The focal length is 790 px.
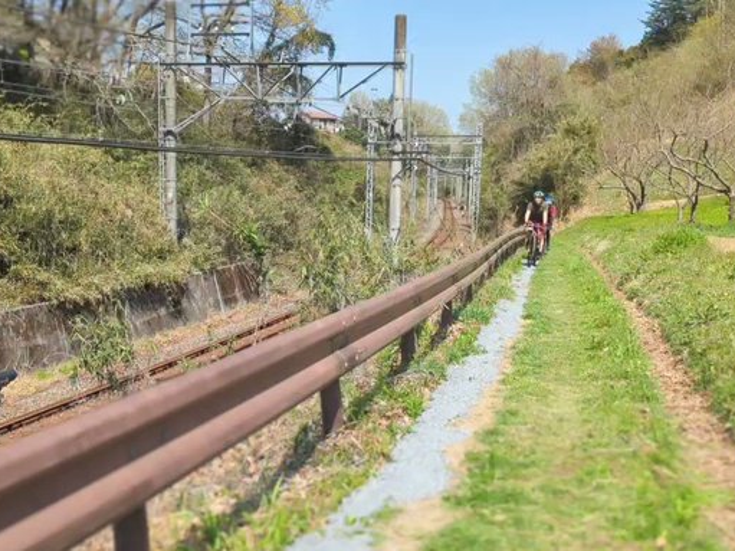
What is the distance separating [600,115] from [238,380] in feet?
220

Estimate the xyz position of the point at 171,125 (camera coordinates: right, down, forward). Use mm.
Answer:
(-5043, -3856, 20185)

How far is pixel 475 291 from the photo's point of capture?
11639mm

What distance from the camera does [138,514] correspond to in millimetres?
2828

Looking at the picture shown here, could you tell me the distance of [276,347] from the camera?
3840mm

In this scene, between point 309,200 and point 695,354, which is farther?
point 309,200

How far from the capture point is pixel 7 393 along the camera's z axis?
14076mm

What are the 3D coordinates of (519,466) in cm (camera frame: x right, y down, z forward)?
(77, 97, 402)

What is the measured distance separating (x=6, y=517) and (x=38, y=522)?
101mm

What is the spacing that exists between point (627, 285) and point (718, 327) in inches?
246

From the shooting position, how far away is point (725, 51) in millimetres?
72133

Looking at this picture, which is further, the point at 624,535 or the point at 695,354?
the point at 695,354

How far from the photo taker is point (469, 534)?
325 centimetres

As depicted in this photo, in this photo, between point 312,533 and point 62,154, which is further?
point 62,154

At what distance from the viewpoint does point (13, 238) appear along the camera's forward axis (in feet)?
55.6

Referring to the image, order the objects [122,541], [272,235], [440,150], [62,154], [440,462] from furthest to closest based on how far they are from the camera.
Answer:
1. [440,150]
2. [272,235]
3. [62,154]
4. [440,462]
5. [122,541]

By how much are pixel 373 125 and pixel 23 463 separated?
29604 millimetres

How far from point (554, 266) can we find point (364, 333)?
14.7 m

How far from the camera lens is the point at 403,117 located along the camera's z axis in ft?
69.2

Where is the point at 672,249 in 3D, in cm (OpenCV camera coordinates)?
(612, -52, 1603)

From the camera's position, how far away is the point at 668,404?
5368 mm

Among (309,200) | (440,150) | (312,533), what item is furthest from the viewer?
(440,150)

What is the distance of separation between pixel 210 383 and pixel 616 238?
23765 mm
